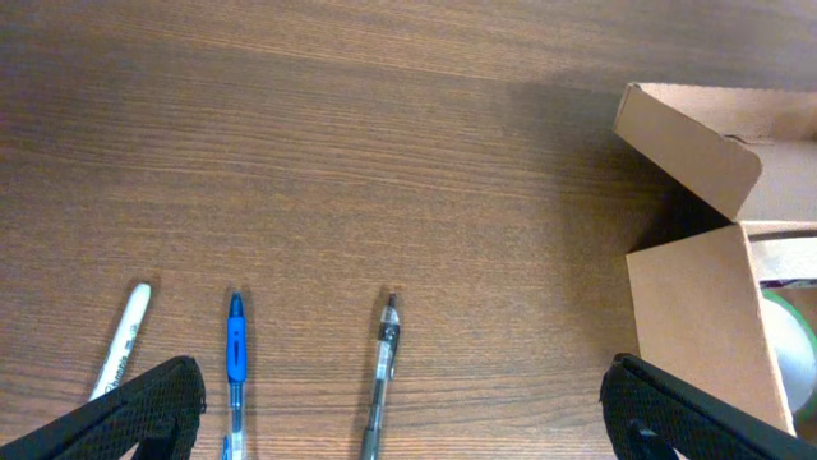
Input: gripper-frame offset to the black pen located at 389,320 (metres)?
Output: Left 0.013 metres / down 0.109 metres / forward 0.160 metres.
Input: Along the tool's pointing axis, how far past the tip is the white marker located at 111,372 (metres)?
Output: Roughly 0.116 metres.
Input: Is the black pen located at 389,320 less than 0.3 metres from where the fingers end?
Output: Yes.
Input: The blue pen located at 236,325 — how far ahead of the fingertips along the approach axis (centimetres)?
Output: Roughly 14.2 centimetres.
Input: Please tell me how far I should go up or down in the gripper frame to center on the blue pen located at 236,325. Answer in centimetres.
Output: Down 10.0 centimetres.
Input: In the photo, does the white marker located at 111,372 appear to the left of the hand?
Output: Yes.
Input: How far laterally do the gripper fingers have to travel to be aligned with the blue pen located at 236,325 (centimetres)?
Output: Left 11.1 centimetres.
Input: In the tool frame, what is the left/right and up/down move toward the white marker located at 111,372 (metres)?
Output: Left 0.181 metres / down 0.116 metres.
